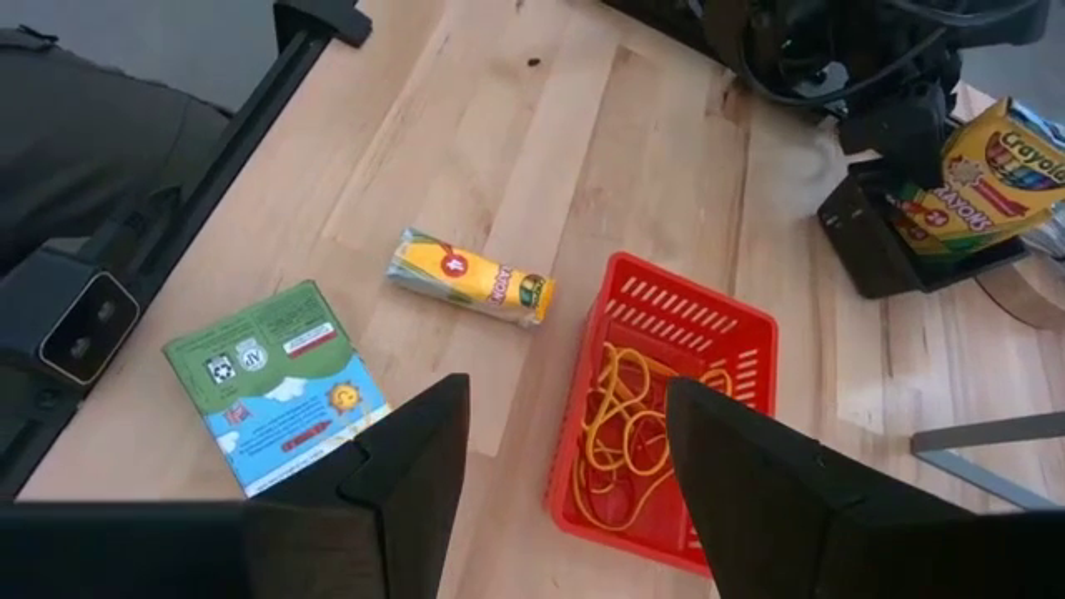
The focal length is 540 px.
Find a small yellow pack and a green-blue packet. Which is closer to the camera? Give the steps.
Small yellow pack: at (470, 275), depth: about 30.7 cm
Green-blue packet: at (275, 383), depth: about 25.2 cm
Depths: 25.2 < 30.7
Answer: green-blue packet
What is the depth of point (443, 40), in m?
0.407
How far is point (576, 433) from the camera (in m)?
0.259
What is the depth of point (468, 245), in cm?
34.5
